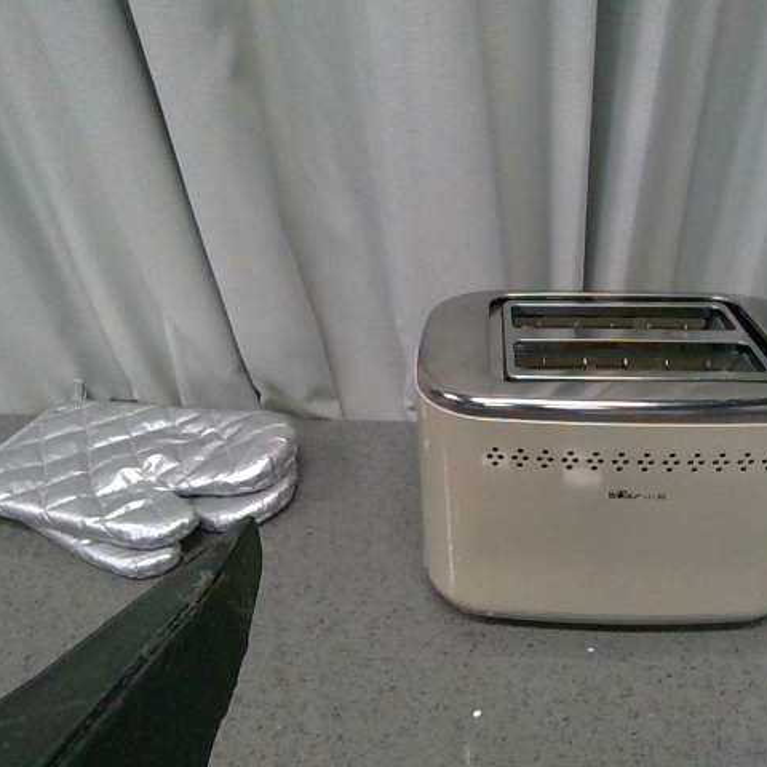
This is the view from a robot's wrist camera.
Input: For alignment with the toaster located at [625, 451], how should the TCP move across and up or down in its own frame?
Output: right: 3 in, down: 5 in
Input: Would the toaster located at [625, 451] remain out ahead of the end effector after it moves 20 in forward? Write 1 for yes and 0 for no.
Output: 0
